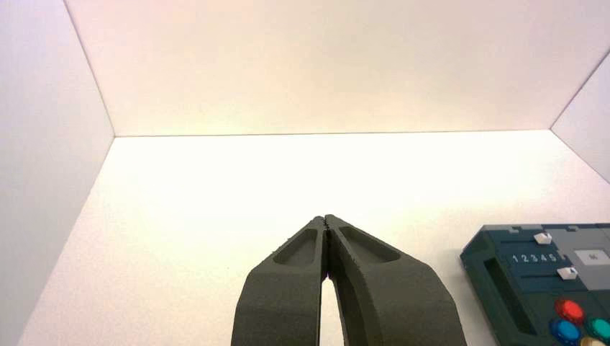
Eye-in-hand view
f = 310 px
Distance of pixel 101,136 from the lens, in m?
approximately 0.633 m
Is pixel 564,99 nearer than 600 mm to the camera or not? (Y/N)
N
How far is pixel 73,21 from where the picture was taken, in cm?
approximately 53.2 cm
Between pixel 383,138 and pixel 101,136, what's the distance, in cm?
approximately 62.6 cm
